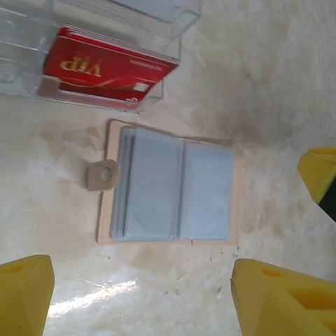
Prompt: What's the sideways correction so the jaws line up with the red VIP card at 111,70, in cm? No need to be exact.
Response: Lining my fingers up with the red VIP card at 111,70 takes a sideways move of 2 cm left.

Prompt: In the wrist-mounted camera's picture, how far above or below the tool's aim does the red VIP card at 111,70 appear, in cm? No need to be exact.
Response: The gripper's vertical error to the red VIP card at 111,70, expressed in its own frame, is 5 cm up.

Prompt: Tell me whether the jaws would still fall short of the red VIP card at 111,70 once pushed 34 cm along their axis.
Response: No.

